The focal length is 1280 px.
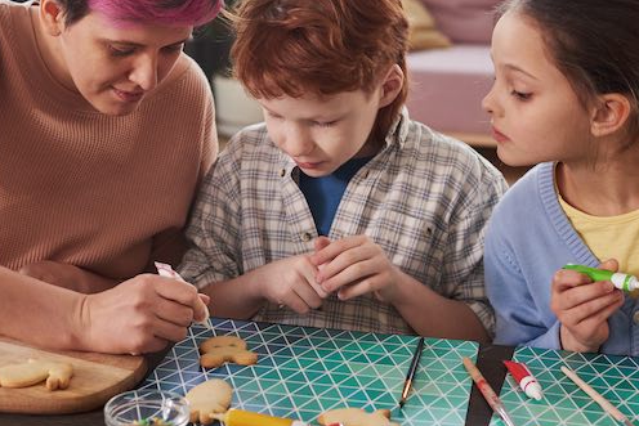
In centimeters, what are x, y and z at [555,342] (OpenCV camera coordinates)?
(30, 16, 162)

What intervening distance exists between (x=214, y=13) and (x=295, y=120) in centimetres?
18

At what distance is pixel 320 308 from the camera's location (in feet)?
6.12

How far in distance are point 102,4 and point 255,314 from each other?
52cm

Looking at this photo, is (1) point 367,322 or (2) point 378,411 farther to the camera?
(1) point 367,322

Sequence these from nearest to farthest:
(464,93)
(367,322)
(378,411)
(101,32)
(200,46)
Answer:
(378,411)
(101,32)
(367,322)
(464,93)
(200,46)

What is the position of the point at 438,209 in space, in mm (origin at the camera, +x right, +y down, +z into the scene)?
(174, -6, 1870)

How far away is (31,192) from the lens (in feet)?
5.88

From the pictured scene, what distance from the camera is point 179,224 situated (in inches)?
74.8

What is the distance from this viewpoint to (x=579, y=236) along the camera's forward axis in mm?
1687

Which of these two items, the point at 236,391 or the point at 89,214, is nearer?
the point at 236,391

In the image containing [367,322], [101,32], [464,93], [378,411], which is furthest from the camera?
[464,93]

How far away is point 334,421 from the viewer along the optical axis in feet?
4.26

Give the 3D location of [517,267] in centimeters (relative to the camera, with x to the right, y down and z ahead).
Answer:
(27, 7, 173)

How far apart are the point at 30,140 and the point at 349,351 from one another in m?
0.57

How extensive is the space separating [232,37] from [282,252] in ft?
1.06

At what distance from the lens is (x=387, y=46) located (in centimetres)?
172

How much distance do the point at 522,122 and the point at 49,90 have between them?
0.65m

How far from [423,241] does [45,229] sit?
54 centimetres

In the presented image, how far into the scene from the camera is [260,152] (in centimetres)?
188

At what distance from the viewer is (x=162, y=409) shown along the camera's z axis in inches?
51.9

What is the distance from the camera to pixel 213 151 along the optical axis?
1968 millimetres

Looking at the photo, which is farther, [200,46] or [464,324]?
[200,46]
